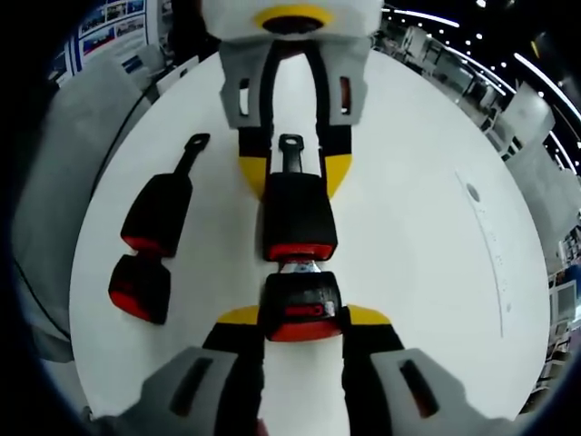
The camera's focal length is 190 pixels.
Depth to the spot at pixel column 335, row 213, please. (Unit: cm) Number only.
17.4

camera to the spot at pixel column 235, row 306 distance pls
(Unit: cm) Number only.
12.7

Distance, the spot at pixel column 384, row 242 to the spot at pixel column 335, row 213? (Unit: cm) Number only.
5.4

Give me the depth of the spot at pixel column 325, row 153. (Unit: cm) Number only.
12.9

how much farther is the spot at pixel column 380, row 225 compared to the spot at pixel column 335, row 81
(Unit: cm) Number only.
8.1

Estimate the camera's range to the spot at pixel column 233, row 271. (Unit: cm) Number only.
13.9

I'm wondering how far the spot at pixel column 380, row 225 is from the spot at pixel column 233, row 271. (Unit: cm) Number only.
13.9

